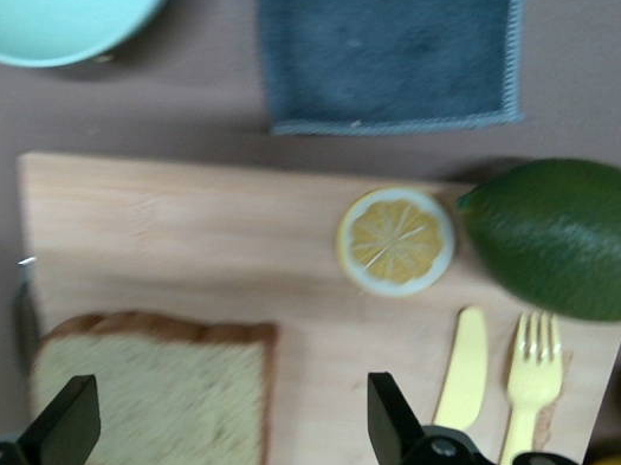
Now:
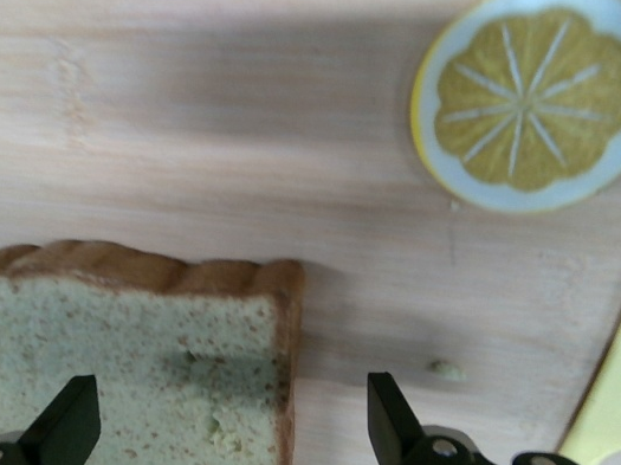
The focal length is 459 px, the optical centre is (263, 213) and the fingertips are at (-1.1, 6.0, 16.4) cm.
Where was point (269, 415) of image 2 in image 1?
[256, 421]
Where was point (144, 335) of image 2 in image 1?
[178, 372]
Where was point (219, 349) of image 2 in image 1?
[227, 378]
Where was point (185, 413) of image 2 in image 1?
[200, 425]
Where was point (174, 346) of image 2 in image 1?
[198, 378]
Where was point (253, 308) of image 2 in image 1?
[251, 350]
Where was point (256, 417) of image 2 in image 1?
[247, 423]
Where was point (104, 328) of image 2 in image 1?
[151, 368]
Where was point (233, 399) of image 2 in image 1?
[233, 412]
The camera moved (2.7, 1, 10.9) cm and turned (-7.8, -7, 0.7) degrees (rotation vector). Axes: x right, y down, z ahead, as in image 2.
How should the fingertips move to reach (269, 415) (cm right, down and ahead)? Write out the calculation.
Same point in image 1: (256, 421)
Lens distortion: small
With the camera's turn undone = (256, 421) rotated by (7.8, 7, -0.7) degrees = (313, 350)
Parallax in y = 350 - 415 = -65 px
Pixels from centre = 350 - 213 = 137 px
Depth = (focal length * move down - pixels from centre * move ahead) / parallax = (459 * 1 - 137 * 10.9) / (-65) = (459 - 1493.3) / (-65) = -1034.3 / (-65) = 15.9 cm
Right of the camera = (x - centre x) * depth / focal length = (269 - 263) * 15.9 / 459 = 0.2 cm
Down from the camera = (y - centre y) * depth / focal length = (415 - 213) * 15.9 / 459 = 7.0 cm
From the fingertips = (right, down, depth) - fingertips = (0.2, 7.0, 15.9) - (-1.1, 6.0, 16.4) = (1.3, 1.0, -0.5) cm
Would the fingertips close on that exact spot? yes
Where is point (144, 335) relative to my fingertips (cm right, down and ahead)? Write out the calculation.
Same point in image 1: (178, 372)
Lens distortion: small
With the camera's turn undone = (178, 372) rotated by (7.8, 7, -0.7) degrees = (239, 304)
Parallax in x = 239 - 144 = 95 px
Pixels from centre = 239 - 263 = -24 px
Depth = (focal length * move right - pixels from centre * move ahead) / parallax = (459 * 2.7 - (-24) * 10.9) / 95 = (1239.3 - (-261.6)) / 95 = 1500.9 / 95 = 15.8 cm
Right of the camera = (x - centre x) * depth / focal length = (144 - 263) * 15.8 / 459 = -4.1 cm
Down from the camera = (y - centre y) * depth / focal length = (335 - 213) * 15.8 / 459 = 4.2 cm
From the fingertips = (right, down, depth) - fingertips = (-4.1, 4.2, 15.8) - (-1.1, 6.0, 16.4) = (-3.0, -1.8, -0.6) cm
Would the fingertips close on that exact spot? no
